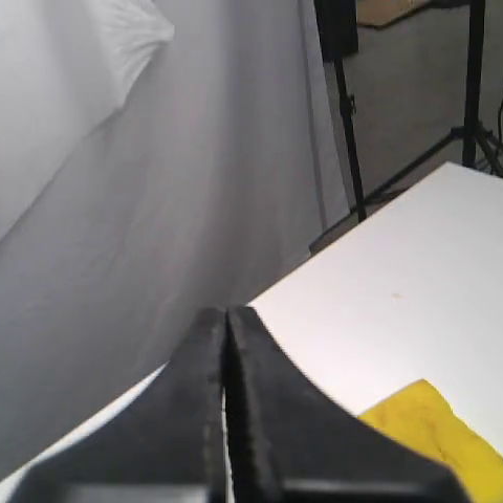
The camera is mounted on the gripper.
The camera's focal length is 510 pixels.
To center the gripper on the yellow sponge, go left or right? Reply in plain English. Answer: In the photo, the yellow sponge is found to the right of the gripper.
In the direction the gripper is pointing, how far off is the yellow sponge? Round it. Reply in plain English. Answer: The approach depth from the fingertips to the yellow sponge is about 12in.
